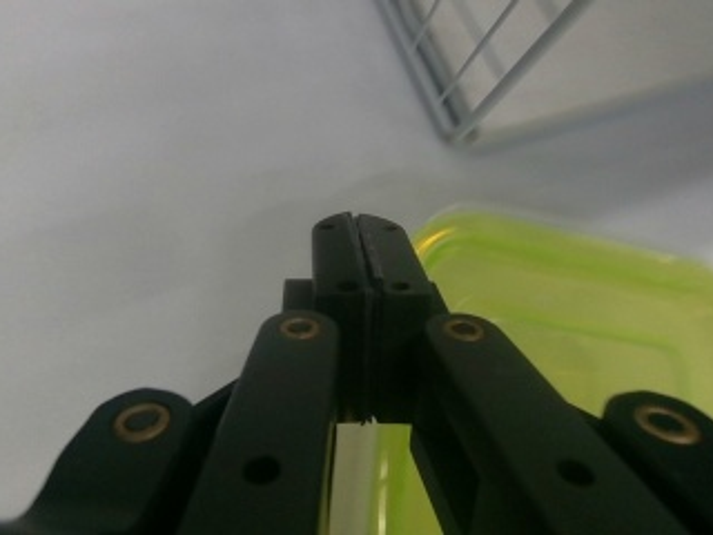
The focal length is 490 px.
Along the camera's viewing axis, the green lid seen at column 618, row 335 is 19 centimeters out.
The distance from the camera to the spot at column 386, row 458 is 15 centimeters.
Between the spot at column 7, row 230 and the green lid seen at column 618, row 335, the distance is 22 centimeters.
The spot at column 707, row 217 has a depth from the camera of 22 centimeters.
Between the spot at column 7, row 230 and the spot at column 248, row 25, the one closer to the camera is the spot at column 7, row 230.
